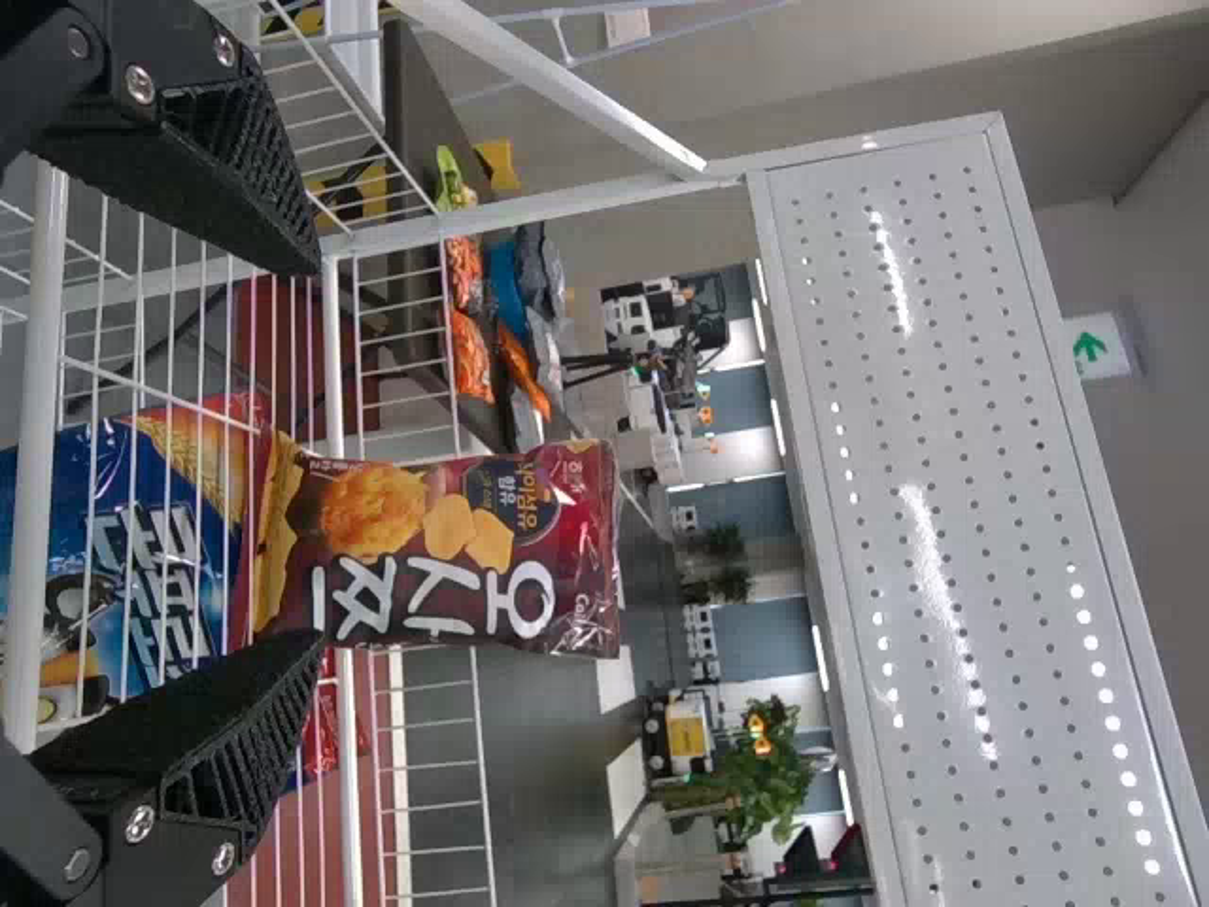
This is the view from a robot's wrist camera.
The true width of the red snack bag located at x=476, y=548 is 11.3cm.
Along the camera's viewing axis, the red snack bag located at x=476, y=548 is 48.3cm out.
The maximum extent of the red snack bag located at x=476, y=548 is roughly 21.5cm.
